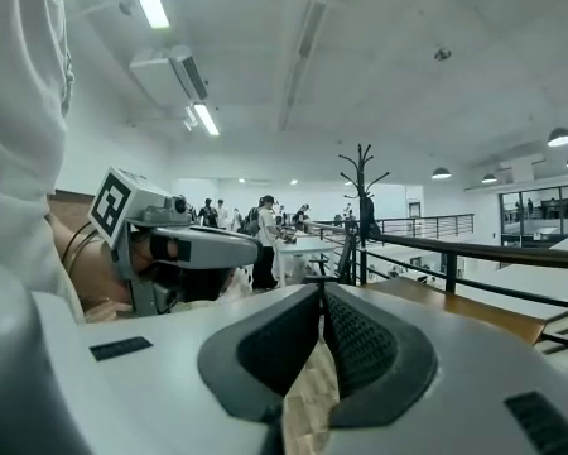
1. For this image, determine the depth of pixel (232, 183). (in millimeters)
Around 5157 millimeters.
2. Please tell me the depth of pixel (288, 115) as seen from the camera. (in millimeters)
About 3884 millimeters from the camera.
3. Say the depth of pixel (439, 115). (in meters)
The depth is 3.061 meters.
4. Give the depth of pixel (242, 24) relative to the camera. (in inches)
Pixel (242, 24) sits about 63.1 inches away.
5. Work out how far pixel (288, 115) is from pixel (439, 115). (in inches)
Around 146.3 inches.
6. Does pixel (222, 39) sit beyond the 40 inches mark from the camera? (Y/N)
Y.
